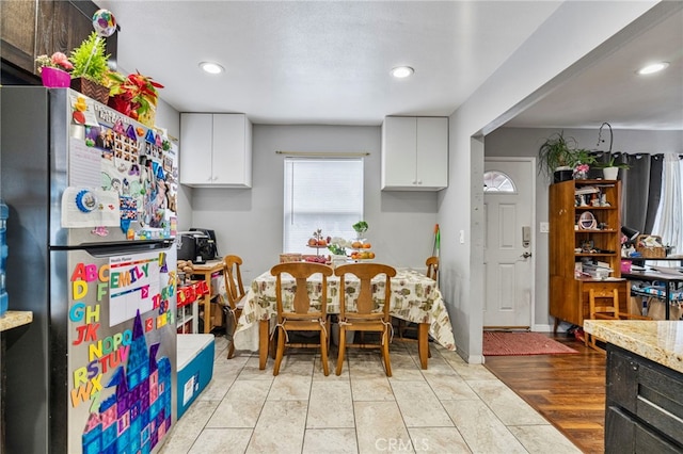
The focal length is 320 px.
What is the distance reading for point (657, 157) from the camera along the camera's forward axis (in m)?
3.92

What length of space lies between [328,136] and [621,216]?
3.73m

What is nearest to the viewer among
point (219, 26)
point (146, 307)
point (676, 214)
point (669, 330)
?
point (669, 330)

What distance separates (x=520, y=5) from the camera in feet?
5.95

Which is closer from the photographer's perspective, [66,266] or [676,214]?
[66,266]

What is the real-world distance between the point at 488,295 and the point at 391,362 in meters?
1.76

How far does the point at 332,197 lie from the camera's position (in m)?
4.02

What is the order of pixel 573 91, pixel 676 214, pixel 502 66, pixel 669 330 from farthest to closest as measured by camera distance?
pixel 676 214 → pixel 573 91 → pixel 502 66 → pixel 669 330

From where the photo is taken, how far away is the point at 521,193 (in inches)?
155

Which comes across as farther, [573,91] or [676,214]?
[676,214]

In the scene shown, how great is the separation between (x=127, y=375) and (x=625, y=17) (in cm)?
269

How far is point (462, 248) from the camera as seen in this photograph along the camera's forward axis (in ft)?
10.5

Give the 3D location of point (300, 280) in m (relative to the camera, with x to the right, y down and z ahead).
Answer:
(-0.34, 0.44, 2.62)

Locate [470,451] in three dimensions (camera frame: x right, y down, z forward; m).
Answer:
(0.71, 1.24, 1.76)

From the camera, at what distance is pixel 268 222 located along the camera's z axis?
13.1 ft

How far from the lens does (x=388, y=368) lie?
2629 millimetres

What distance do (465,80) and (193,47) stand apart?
7.19 feet

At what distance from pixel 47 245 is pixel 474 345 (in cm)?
310

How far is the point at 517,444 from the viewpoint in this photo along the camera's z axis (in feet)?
5.96

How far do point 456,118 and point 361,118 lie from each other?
106 centimetres

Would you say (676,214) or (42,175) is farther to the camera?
(676,214)

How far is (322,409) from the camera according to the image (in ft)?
7.02

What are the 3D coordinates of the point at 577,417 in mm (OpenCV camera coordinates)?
(1580, 1273, 2131)
